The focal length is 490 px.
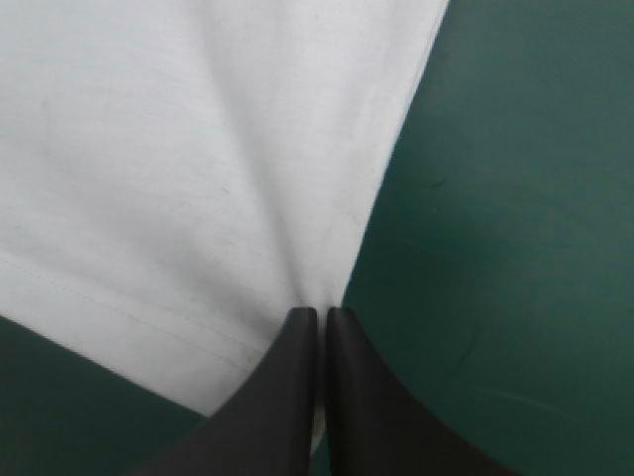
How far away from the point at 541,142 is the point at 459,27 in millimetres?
51

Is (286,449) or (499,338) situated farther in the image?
(499,338)

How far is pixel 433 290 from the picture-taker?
0.190 meters

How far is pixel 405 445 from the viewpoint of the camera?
66 millimetres

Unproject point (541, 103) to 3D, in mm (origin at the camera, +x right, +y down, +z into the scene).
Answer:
(81, -40, 177)

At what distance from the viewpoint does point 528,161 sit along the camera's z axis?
0.180 m

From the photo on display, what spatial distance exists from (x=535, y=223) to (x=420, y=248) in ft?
0.139

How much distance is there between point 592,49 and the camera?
173mm

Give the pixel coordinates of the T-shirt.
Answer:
[189, 169]

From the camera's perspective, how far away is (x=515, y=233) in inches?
7.22

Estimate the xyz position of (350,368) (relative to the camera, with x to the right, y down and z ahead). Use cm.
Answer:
(0.6, 2.8, 9.0)

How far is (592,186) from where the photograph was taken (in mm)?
177

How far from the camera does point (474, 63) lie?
179 mm

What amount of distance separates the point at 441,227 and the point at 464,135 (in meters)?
0.035

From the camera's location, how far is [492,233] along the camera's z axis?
0.184 meters

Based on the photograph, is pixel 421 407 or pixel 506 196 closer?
pixel 421 407

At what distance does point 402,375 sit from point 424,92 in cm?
11.1
